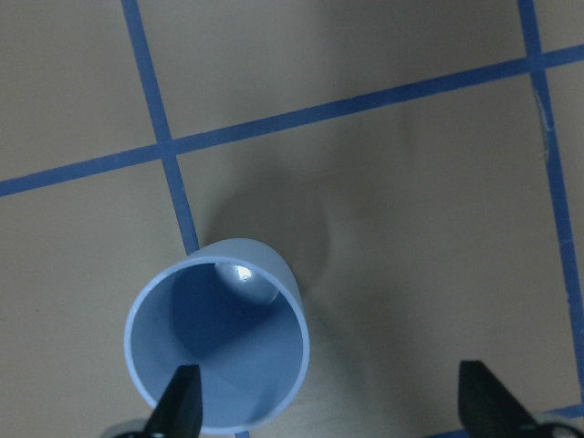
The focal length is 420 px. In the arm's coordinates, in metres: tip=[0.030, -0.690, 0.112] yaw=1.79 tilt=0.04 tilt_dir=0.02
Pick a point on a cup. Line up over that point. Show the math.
Cup: at (218, 338)
Going straight down, the gripper lands at: (315, 285)
Gap right in the picture ≈ -0.057 m
Gap up in the picture ≈ -0.021 m
Picture right, in the arm's axes = (cos(yaw), sin(yaw)) = (cos(1.79), sin(1.79)) = (-0.217, 0.976)
Picture up, in the arm's axes = (-sin(yaw), cos(yaw)) = (-0.976, -0.217)
Move = gap right * picture right + gap up * picture up = -0.057 * (-0.217, 0.976) + (-0.021) * (-0.976, -0.217) = (0.033, -0.051) m
Target = tip + move = (0.030, -0.690) + (0.033, -0.051) = (0.063, -0.741) m
Length of the move = sqrt(0.033^2 + (-0.051)^2) = 0.061 m
Lined up before moving (within 0.02 m)? 0.061 >= 0.02, so no
